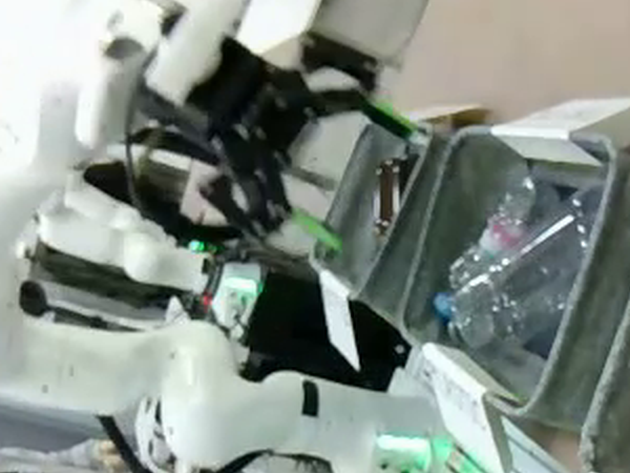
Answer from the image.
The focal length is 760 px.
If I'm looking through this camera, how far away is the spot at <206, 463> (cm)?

Approx. 100.0 centimeters

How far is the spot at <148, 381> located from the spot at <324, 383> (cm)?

Approx. 26.6 centimeters

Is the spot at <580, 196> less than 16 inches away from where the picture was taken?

No

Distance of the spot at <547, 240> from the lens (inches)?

Approx. 28.3 inches

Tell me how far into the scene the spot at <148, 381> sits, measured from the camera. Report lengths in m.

Approx. 0.940 meters

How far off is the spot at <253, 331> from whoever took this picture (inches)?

Approx. 81.9 inches

